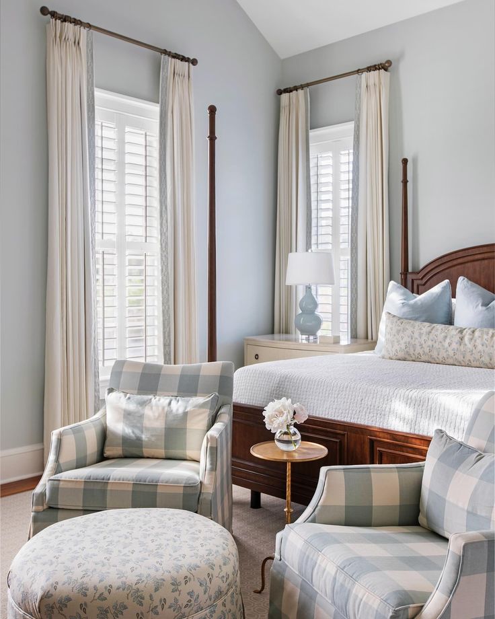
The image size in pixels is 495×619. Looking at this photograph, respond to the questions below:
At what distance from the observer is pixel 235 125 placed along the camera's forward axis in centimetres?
480

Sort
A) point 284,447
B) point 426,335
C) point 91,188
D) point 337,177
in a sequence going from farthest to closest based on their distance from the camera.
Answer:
point 337,177, point 91,188, point 426,335, point 284,447

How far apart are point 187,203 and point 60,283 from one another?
1161 millimetres

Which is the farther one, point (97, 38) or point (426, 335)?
point (97, 38)

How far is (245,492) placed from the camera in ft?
11.0

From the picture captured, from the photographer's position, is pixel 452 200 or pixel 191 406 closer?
pixel 191 406

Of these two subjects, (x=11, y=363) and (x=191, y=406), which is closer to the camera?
(x=191, y=406)

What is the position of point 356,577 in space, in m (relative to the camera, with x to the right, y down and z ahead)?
(0.27, 0.65, 1.46)

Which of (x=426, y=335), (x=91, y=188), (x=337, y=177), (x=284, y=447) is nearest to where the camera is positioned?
(x=284, y=447)

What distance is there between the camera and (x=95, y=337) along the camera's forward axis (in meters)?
3.79

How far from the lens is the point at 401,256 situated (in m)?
4.34

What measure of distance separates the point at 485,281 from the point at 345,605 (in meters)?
2.91

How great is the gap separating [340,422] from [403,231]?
7.02 ft

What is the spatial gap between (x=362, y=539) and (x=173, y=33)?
12.5 feet

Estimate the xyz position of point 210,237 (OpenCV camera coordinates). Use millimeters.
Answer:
(-223, -439, 3633)

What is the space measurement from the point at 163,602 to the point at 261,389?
61.6 inches

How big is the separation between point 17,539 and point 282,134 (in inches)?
147

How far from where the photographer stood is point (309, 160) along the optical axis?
4984 mm

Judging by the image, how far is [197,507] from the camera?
2193 mm

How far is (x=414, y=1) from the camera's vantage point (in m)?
4.24

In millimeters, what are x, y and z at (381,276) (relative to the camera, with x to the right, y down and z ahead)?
(996, -247, 4441)

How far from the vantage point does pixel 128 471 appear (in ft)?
7.43

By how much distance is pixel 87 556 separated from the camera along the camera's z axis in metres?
1.57
